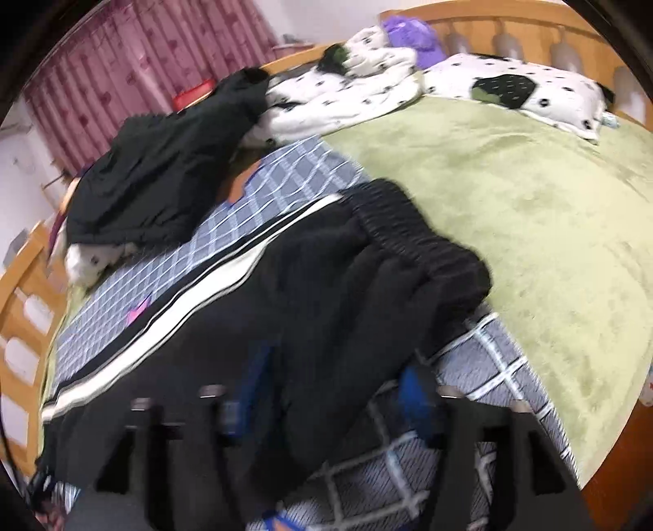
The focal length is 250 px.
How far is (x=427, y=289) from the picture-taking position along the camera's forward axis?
0.12 meters

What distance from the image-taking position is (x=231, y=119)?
0.41 m

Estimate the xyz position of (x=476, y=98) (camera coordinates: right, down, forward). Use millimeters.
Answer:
(388, -480, 456)

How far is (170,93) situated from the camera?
1.36 m

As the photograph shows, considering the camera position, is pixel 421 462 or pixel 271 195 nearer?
pixel 421 462

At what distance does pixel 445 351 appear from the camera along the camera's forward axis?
0.14m

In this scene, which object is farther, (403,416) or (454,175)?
(454,175)

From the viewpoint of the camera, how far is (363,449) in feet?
0.41

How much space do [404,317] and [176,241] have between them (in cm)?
42.9

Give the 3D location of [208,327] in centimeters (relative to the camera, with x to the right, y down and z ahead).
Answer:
(-11.0, 4.4, 20.5)

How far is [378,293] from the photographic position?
0.12 m

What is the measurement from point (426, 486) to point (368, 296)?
115 millimetres

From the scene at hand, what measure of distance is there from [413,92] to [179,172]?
644 millimetres

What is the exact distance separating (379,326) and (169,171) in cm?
46.5

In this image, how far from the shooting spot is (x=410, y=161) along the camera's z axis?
320mm

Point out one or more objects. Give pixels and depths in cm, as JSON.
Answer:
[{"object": "green blanket", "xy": [530, 204], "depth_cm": 19.8}, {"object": "black jacket", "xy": [163, 175], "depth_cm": 36.7}]

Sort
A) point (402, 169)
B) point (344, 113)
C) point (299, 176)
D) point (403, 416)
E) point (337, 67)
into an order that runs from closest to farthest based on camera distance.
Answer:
point (403, 416), point (402, 169), point (299, 176), point (344, 113), point (337, 67)

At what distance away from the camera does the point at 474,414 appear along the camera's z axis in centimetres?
6.1
